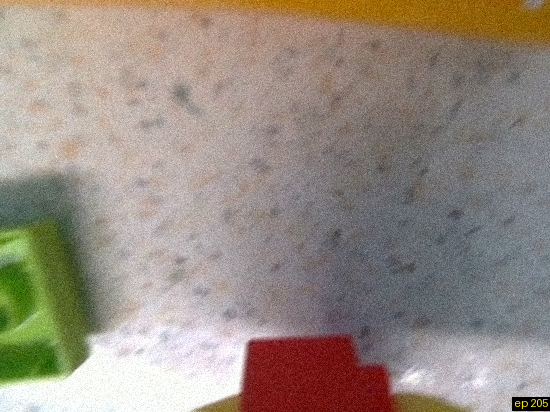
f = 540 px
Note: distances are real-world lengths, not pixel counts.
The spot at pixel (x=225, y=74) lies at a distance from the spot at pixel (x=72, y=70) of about 31 mm.
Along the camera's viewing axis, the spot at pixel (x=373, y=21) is 73 mm out.
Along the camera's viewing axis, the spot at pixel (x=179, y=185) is 113 mm out.
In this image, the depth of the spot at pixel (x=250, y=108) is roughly 107 mm.
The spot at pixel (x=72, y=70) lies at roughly 112 mm from the camera.
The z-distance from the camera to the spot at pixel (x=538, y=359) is 108 mm.
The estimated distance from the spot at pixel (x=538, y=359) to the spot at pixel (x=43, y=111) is 116 mm.
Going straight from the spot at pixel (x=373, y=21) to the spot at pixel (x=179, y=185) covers 56 mm.
